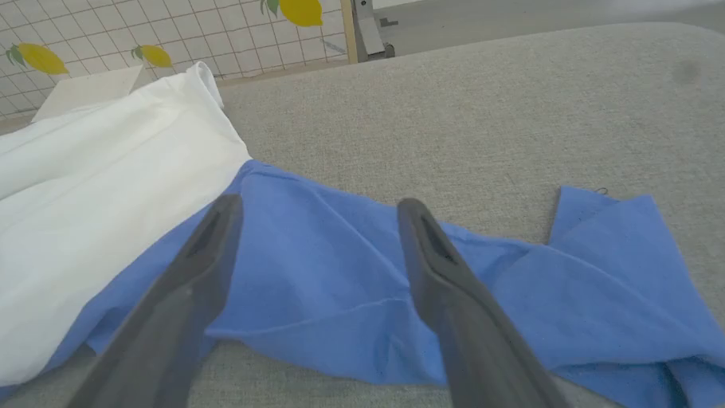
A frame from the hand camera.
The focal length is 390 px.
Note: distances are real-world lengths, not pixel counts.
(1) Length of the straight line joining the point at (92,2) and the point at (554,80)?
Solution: I get 775 millimetres.
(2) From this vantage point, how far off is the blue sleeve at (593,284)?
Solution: Approximately 174 millimetres.
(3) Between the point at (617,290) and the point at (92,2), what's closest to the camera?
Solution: The point at (617,290), I think.
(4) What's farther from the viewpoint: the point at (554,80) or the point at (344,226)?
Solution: The point at (554,80) is further away.
